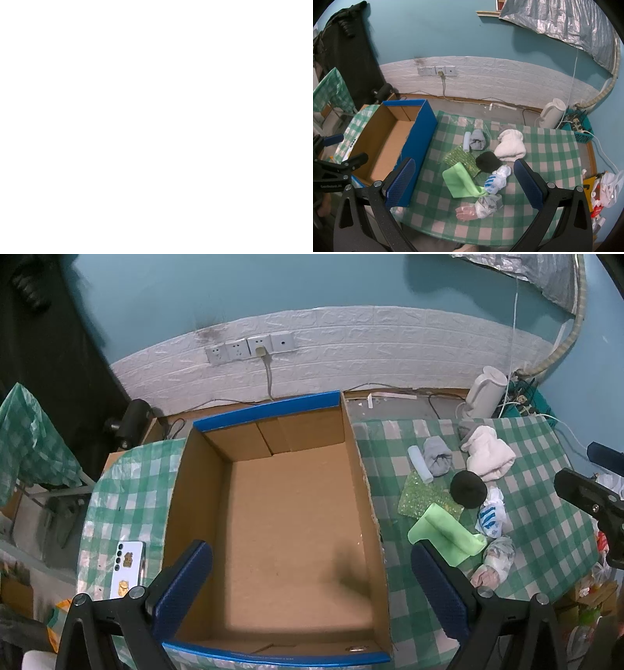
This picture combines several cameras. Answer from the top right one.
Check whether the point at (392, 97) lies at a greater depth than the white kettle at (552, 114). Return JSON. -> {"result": true}
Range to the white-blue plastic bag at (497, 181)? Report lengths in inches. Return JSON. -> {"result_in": 10.6}
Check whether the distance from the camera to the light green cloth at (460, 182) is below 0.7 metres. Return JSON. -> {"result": true}
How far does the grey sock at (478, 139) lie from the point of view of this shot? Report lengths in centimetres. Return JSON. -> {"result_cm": 34.5}
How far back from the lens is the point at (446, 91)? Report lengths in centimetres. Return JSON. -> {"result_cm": 101.4}
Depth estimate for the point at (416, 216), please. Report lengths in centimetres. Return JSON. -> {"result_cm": 23.6}
